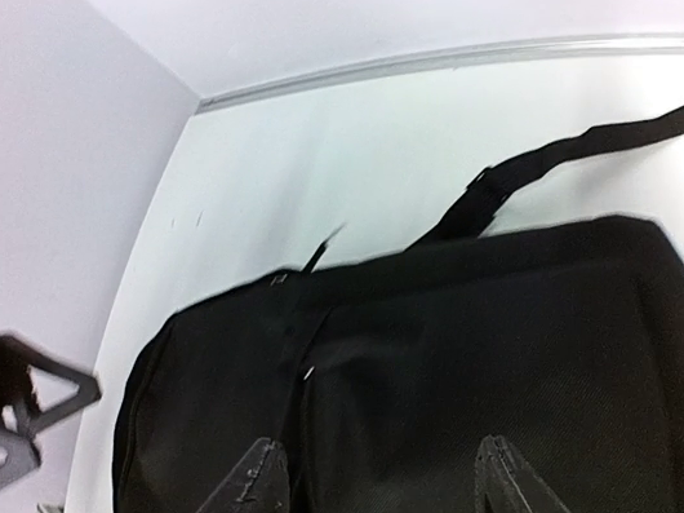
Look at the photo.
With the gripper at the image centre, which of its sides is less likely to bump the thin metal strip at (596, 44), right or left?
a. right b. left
b

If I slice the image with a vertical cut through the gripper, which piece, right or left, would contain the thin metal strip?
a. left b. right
b

